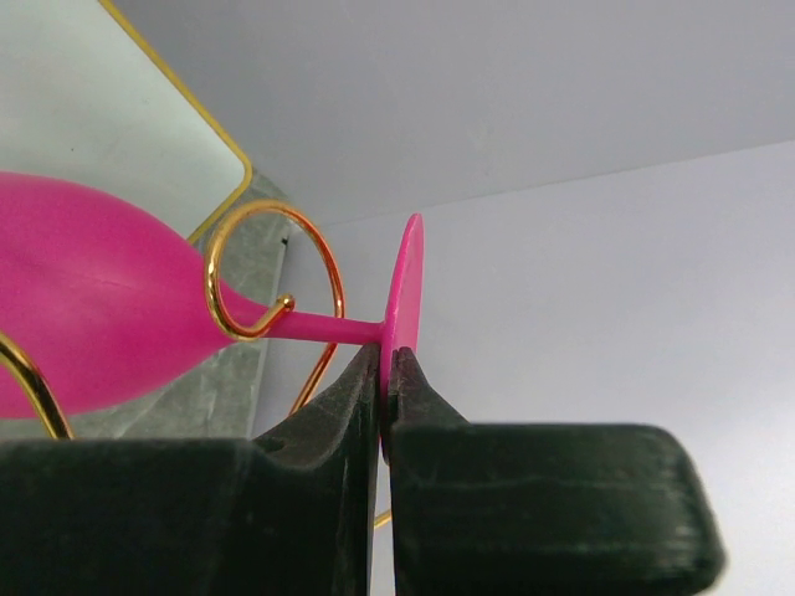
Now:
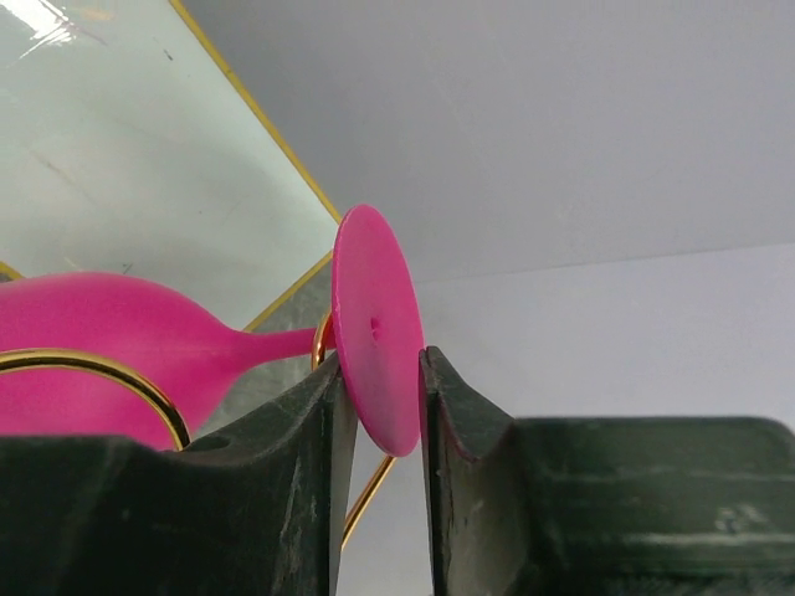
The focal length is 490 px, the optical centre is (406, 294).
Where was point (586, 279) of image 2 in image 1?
[504, 207]
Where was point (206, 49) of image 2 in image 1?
out of view
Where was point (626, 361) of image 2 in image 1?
[545, 284]
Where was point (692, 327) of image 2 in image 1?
[604, 245]
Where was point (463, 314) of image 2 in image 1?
[385, 251]
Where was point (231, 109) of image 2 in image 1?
[93, 23]
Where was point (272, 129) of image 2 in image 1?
[149, 49]
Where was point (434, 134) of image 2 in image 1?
[338, 56]
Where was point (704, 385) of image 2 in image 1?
[617, 299]
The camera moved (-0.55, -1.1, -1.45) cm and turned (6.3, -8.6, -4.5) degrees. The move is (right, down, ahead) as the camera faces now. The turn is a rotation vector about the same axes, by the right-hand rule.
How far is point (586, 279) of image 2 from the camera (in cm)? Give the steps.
Same point in image 1: (504, 207)
Lens distortion: small
Corrected for the turn = (504, 207) rotated by (-6.3, 8.6, 4.5) degrees = (586, 270)
Disparity in y = 270 - 279 = -9 px, too small to triangulate
Depth by eye ~ 58.2 cm
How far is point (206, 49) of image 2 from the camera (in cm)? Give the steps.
Same point in image 1: out of view, so can't triangulate
Depth by eye ~ 34.5 cm
